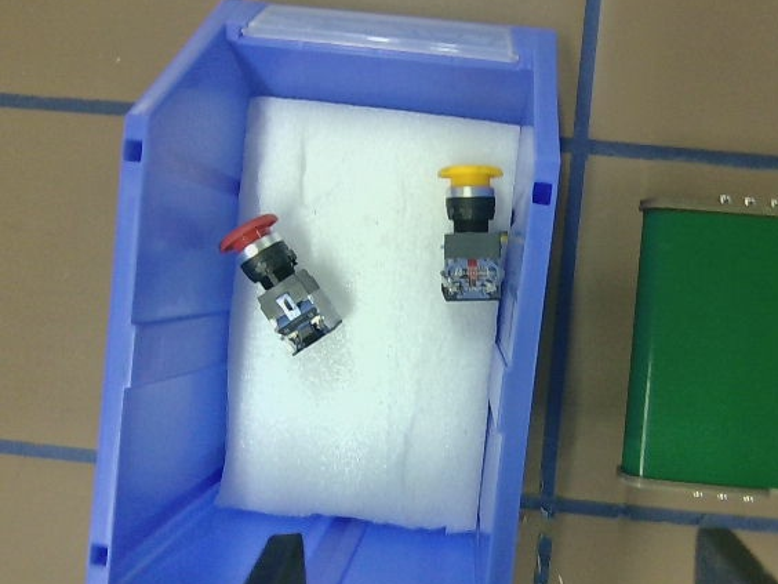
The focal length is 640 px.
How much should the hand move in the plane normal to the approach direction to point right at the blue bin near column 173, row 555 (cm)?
left by 16.3 cm and down by 9.5 cm
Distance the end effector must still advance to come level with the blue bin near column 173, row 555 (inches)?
7.2 in
